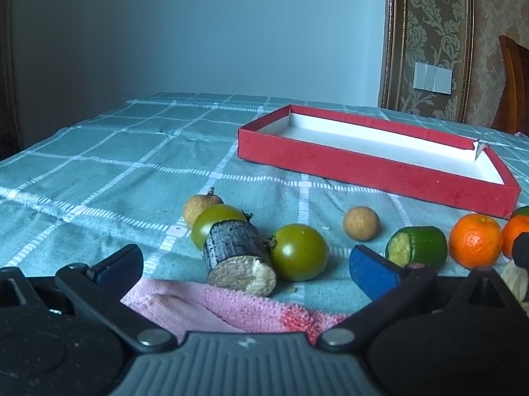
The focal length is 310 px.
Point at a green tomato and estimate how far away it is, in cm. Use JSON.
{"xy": [299, 252], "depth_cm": 16.5}
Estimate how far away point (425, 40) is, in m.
0.853
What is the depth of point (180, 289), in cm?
14.9
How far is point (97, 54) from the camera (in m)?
0.856
